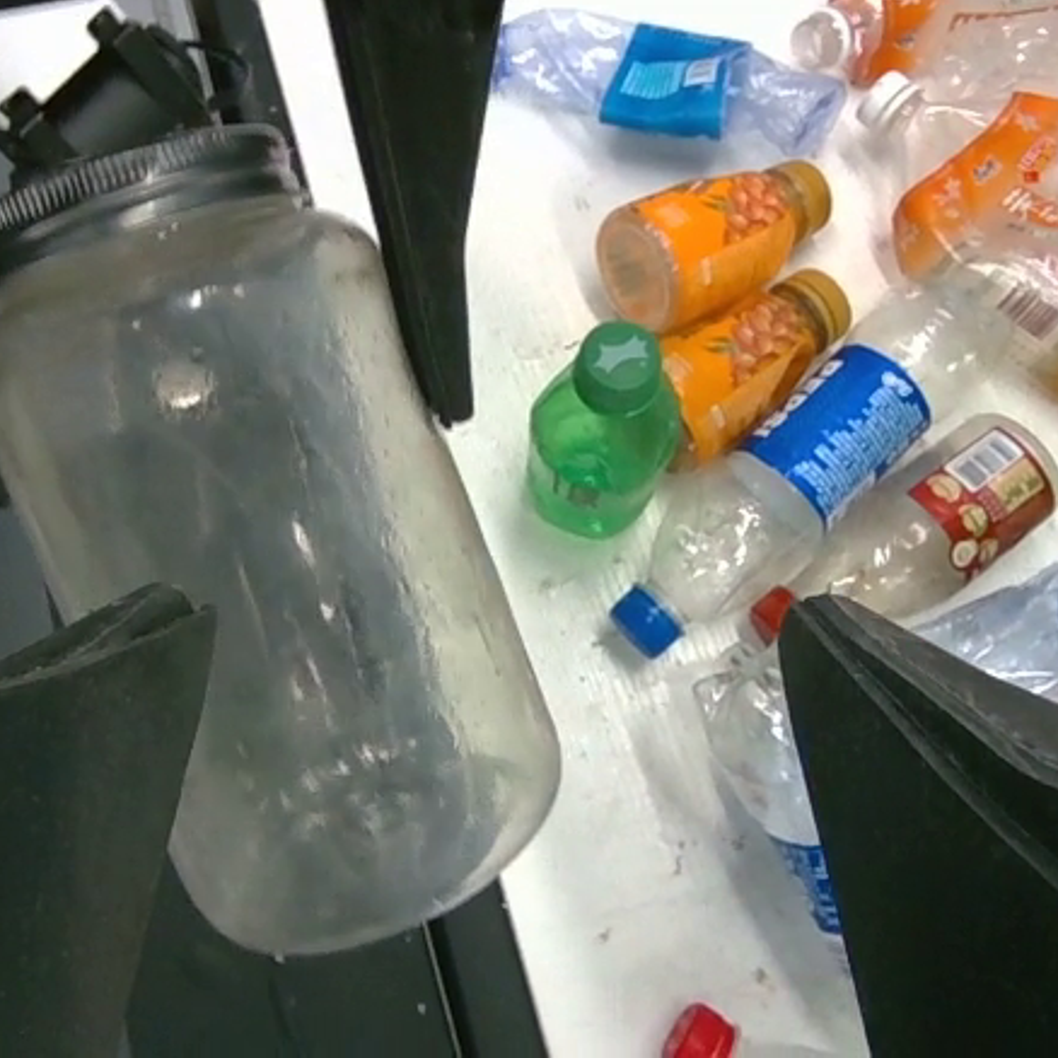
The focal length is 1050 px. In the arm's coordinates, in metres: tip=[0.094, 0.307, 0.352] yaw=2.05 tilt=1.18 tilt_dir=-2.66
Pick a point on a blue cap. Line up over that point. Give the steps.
Blue cap: pixel (643, 621)
Going straight down, the gripper lands at: (493, 629)
Offset right in the picture ≈ 0.060 m
Offset up in the picture ≈ 0.052 m
Picture right, in the arm's axes = (cos(yaw), sin(yaw)) = (cos(2.05), sin(2.05)) = (-0.461, 0.887)
Picture up, in the arm's axes = (-sin(yaw), cos(yaw)) = (-0.887, -0.461)
Move = offset right * picture right + offset up * picture up = 0.060 * (-0.461, 0.887) + 0.052 * (-0.887, -0.461) = (-0.074, 0.029) m
New position = tip + move = (0.094, 0.307) + (-0.074, 0.029) = (0.020, 0.336) m
Distance to move = sqrt((-0.074)^2 + 0.029^2) = 0.079 m
Lined up before the move (within 0.02 m)? 0.079 >= 0.02, so no
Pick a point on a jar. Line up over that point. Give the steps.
Jar: pixel (223, 460)
Going straight down, the gripper lands at: (493, 629)
Offset right in the picture ≈ -0.038 m
Offset up in the picture ≈ 0.020 m
Picture right, in the arm's axes = (cos(yaw), sin(yaw)) = (cos(2.05), sin(2.05)) = (-0.461, 0.887)
Picture up, in the arm's axes = (-sin(yaw), cos(yaw)) = (-0.887, -0.461)
Move = offset right * picture right + offset up * picture up = -0.038 * (-0.461, 0.887) + 0.020 * (-0.887, -0.461) = (0.000, -0.043) m
New position = tip + move = (0.094, 0.307) + (0.000, -0.043) = (0.094, 0.264) m
Distance to move = sqrt(0.000^2 + (-0.043)^2) = 0.043 m
Lined up before the move (within 0.02 m)? 0.043 >= 0.02, so no
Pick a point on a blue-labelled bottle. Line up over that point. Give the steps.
Blue-labelled bottle: pixel (757, 508)
Going straight down, the gripper lands at: (493, 629)
Offset right in the picture ≈ 0.110 m
Offset up in the picture ≈ 0.099 m
Picture right, in the arm's axes = (cos(yaw), sin(yaw)) = (cos(2.05), sin(2.05)) = (-0.461, 0.887)
Picture up, in the arm's axes = (-sin(yaw), cos(yaw)) = (-0.887, -0.461)
Move = offset right * picture right + offset up * picture up = 0.110 * (-0.461, 0.887) + 0.099 * (-0.887, -0.461) = (-0.139, 0.052) m
New position = tip + move = (0.094, 0.307) + (-0.139, 0.052) = (-0.045, 0.359) m
Distance to move = sqrt((-0.139)^2 + 0.052^2) = 0.148 m
Lined up before the move (within 0.02 m)? 0.148 >= 0.02, so no
